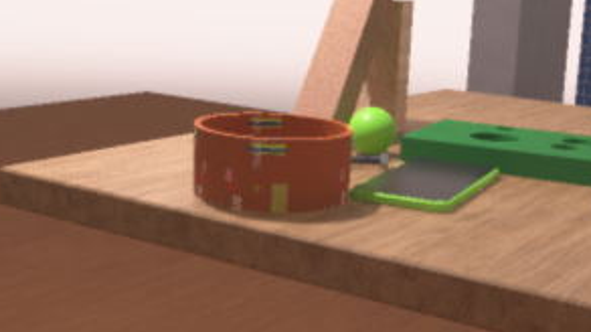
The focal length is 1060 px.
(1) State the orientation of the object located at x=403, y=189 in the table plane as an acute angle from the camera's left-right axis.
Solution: 65°
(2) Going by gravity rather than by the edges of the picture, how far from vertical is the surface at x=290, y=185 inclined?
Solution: 2°
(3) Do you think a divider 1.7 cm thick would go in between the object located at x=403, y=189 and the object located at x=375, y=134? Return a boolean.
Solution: true
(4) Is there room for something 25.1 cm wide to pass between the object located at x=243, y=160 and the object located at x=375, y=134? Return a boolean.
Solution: false
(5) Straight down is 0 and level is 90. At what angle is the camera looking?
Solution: 78°
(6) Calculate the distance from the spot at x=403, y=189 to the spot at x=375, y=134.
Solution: 15.4 cm
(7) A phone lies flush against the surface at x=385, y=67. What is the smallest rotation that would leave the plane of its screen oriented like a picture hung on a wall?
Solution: 0°
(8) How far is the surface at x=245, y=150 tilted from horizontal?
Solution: 90°
